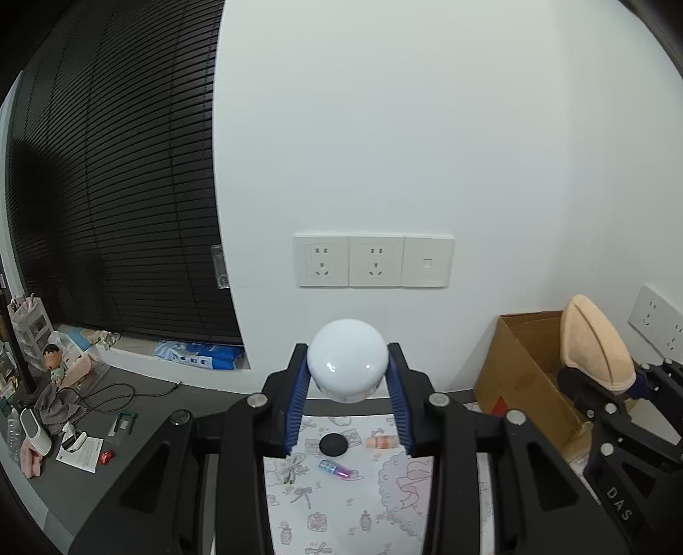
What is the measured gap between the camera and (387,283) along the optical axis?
42.1 cm

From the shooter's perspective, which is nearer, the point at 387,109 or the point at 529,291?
the point at 387,109

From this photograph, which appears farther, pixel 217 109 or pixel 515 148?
pixel 515 148

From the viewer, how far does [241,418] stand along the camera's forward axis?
0.065 metres

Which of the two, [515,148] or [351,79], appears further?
[515,148]

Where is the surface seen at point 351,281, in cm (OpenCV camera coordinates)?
(0.5, -0.2, 41.8)

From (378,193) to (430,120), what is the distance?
0.445 ft

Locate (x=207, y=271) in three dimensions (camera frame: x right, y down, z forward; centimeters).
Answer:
(-27.0, -2.1, 45.4)

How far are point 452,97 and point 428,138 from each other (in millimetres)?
80

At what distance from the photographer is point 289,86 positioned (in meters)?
0.285

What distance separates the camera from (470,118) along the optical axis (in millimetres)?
304

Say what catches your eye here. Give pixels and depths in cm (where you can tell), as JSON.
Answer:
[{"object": "white ball", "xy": [347, 366], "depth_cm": 10.2}, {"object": "smooth printed mat", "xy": [341, 512]}, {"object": "matt grey table", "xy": [141, 427]}]

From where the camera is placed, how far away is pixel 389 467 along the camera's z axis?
385 millimetres

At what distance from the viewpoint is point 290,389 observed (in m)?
0.082

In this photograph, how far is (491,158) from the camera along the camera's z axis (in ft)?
1.086

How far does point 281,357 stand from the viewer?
49.1cm

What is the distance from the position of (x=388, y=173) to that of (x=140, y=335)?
711 mm

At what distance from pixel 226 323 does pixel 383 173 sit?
423mm
